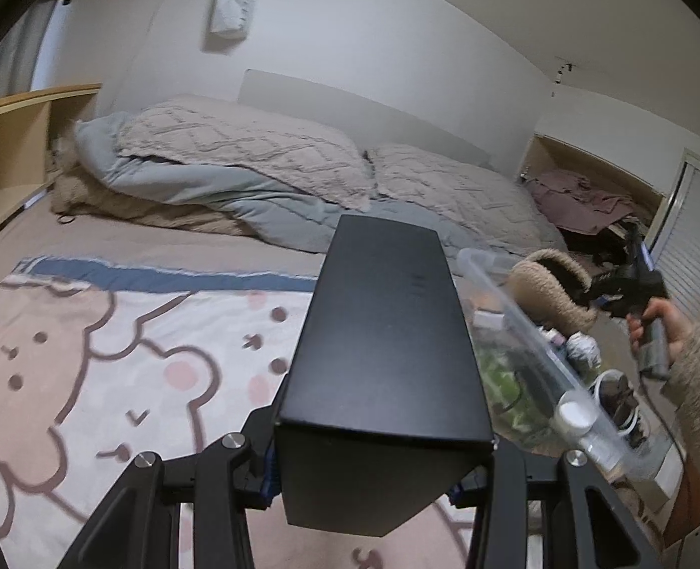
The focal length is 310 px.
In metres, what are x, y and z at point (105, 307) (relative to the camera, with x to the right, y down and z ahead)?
(-0.352, 0.027, 0.340)

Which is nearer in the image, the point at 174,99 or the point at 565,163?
the point at 174,99

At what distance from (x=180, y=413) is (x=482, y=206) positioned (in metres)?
1.01

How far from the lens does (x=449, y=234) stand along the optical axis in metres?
0.88

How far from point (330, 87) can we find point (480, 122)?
720 mm

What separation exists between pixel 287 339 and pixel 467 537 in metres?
0.35

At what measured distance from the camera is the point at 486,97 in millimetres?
1135

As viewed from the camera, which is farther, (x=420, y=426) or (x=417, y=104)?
(x=417, y=104)

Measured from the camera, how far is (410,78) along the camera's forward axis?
102.4 cm

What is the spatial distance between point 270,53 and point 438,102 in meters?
0.70

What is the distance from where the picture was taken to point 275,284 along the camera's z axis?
0.53 meters

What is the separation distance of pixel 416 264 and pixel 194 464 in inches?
3.78

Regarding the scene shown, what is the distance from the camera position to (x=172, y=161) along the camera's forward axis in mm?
578

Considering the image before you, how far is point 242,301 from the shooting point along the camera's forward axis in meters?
0.44

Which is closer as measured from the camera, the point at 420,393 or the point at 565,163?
the point at 420,393

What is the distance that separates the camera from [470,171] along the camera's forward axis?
1028mm

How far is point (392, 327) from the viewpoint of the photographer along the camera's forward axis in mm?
79

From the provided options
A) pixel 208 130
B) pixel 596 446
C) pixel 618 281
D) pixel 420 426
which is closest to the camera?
pixel 420 426

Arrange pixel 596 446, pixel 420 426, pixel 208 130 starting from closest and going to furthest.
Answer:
pixel 420 426, pixel 596 446, pixel 208 130

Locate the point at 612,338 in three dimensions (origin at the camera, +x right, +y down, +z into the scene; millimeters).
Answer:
(965, 181, 813)

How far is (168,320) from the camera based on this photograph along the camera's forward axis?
37.4 cm

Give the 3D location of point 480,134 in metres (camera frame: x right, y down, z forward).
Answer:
(0.613, -0.722, 1.248)

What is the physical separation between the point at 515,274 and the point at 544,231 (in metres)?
0.85
